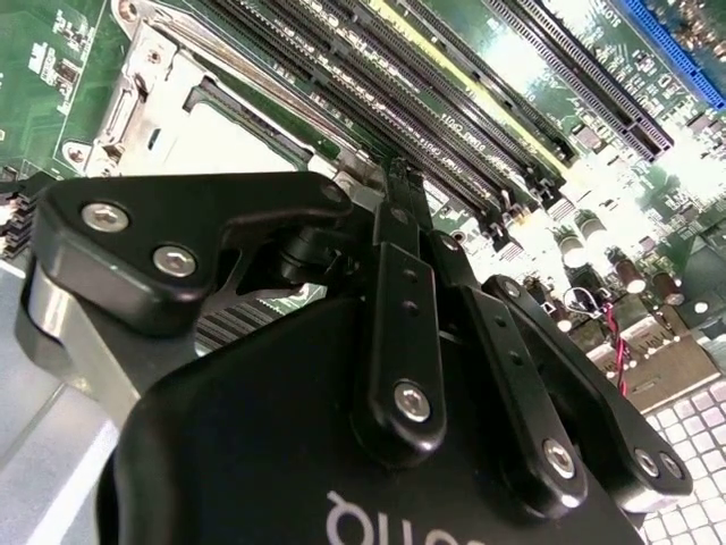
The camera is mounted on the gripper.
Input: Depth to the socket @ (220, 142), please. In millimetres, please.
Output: 146 mm
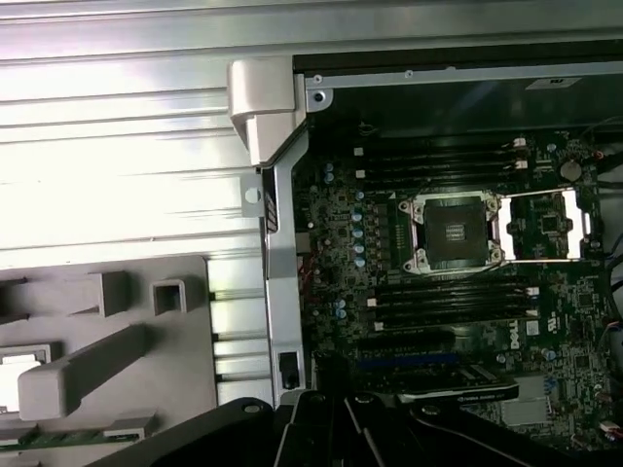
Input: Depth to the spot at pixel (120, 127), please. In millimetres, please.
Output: 370 mm
